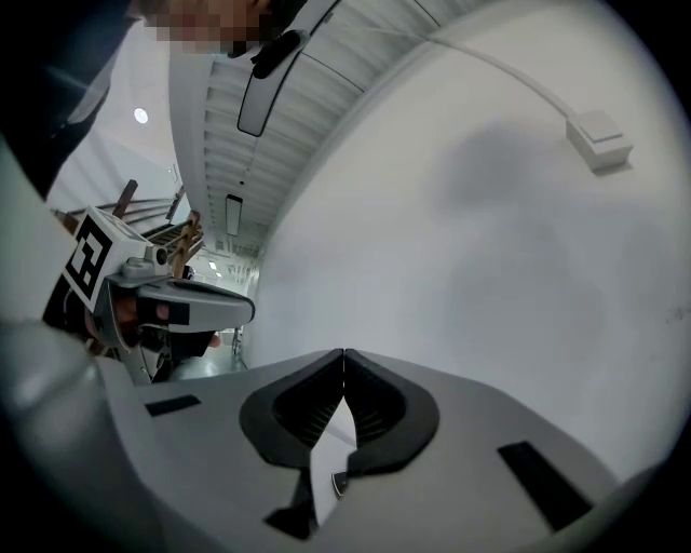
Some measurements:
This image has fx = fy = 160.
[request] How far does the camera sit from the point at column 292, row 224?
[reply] about 130.0 centimetres
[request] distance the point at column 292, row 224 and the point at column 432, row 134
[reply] about 119.4 centimetres
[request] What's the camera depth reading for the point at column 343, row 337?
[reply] about 46.4 centimetres
